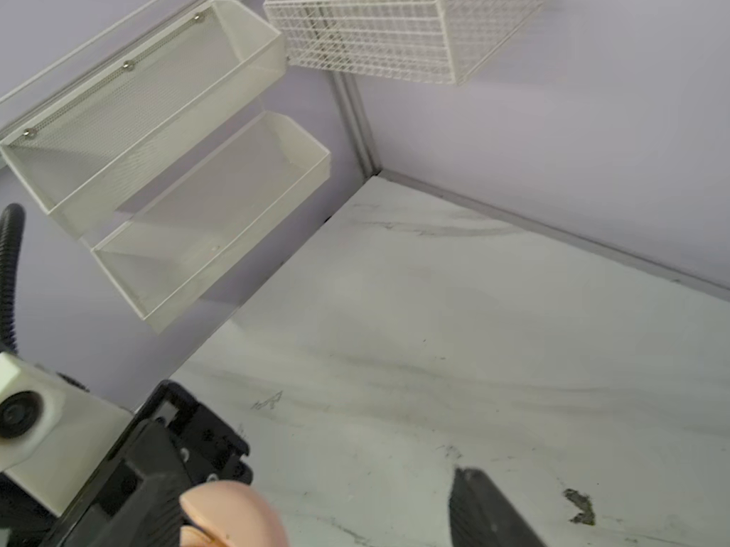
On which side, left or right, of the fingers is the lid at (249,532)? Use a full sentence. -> With the gripper as reference, the lid at (249,532) sits to the left.
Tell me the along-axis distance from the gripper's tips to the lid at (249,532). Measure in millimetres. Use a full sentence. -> Along the gripper's pointing direction, the lid at (249,532) lies ahead of the fingertips by 34 millimetres.
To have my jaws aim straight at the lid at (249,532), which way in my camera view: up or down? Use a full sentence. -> In the gripper's camera frame, the direction toward the lid at (249,532) is down.
